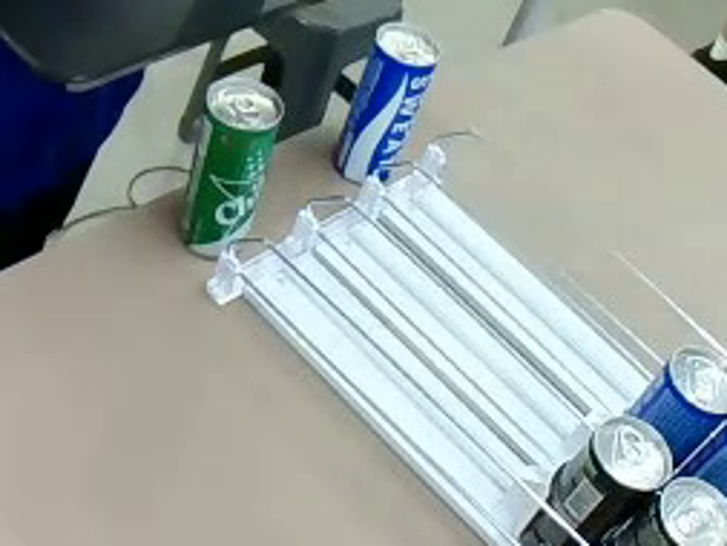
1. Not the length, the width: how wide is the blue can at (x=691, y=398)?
61 millimetres.
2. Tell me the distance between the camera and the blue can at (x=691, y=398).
619 millimetres.
